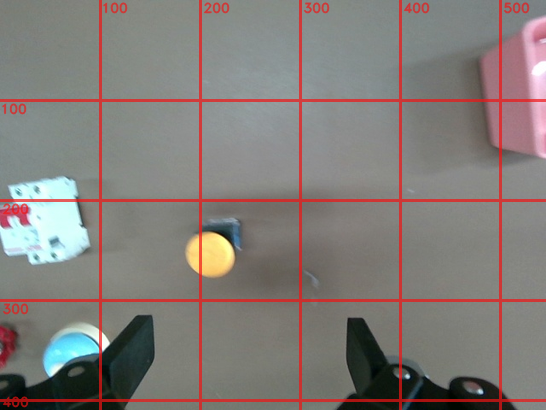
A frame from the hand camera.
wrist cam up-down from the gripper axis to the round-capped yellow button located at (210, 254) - Up 5 millimetres
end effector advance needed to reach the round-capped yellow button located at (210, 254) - 119 millimetres
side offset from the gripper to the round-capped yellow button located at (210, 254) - Left 43 millimetres
